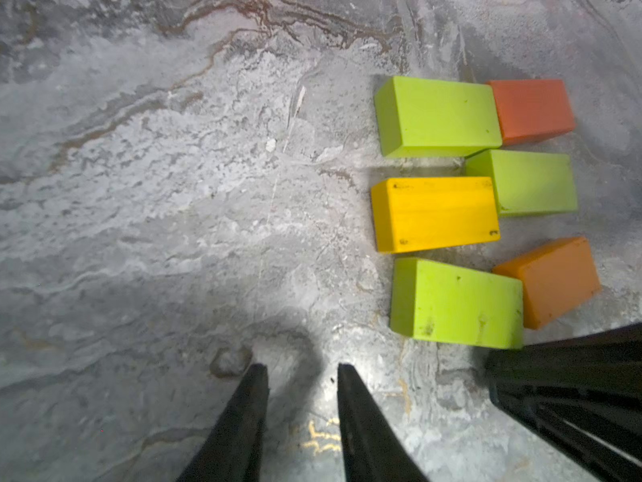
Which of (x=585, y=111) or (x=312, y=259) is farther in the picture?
(x=585, y=111)

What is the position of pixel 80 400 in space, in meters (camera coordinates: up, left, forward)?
(-0.045, 0.072, 0.078)

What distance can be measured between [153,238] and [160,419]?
54 mm

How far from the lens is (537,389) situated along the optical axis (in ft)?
0.370

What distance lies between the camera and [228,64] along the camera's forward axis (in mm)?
101

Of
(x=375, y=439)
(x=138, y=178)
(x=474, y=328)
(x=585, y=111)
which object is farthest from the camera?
(x=585, y=111)

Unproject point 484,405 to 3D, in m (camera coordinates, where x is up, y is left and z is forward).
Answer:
(-0.071, -0.075, 0.135)

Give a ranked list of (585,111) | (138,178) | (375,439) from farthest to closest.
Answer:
1. (585,111)
2. (138,178)
3. (375,439)

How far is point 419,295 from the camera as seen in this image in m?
0.106

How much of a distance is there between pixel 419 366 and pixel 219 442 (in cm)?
8.9

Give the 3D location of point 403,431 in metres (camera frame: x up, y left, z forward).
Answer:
(-0.073, -0.033, 0.117)

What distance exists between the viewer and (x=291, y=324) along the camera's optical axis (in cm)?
10.3

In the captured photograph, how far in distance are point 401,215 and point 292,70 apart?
0.237ft

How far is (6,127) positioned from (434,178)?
0.490ft

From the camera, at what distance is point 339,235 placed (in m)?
0.113

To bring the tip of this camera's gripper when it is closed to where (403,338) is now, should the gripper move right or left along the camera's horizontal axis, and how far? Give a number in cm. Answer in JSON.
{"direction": "right", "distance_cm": 4.2}

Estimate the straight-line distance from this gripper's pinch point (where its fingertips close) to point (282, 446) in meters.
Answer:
0.024

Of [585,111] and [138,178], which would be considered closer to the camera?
[138,178]

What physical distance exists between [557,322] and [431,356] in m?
0.084

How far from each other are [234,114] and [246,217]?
0.124 ft

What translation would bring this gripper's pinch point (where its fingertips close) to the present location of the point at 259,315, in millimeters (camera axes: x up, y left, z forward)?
(21, 16, 1)

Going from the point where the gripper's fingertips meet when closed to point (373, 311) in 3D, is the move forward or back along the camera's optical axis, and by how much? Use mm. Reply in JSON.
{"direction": "forward", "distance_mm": 19}

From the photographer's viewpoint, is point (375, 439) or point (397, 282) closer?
point (375, 439)

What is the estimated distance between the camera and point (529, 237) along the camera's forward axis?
15.3 centimetres

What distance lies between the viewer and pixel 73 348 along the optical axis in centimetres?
7.8

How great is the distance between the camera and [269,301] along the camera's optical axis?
10.0 centimetres

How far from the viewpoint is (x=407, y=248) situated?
4.26 inches
